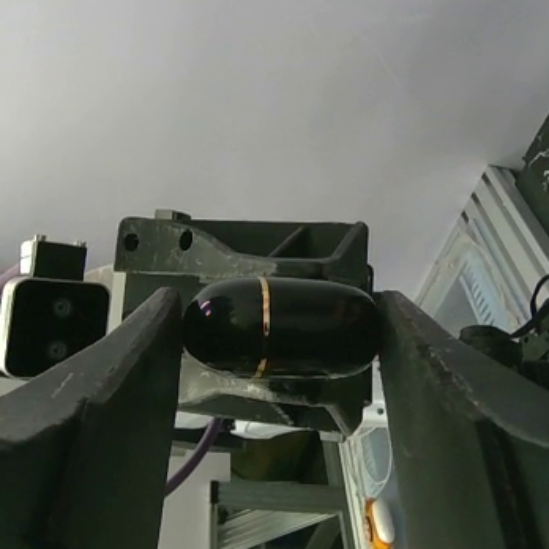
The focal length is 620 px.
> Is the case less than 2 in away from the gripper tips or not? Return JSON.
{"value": true}
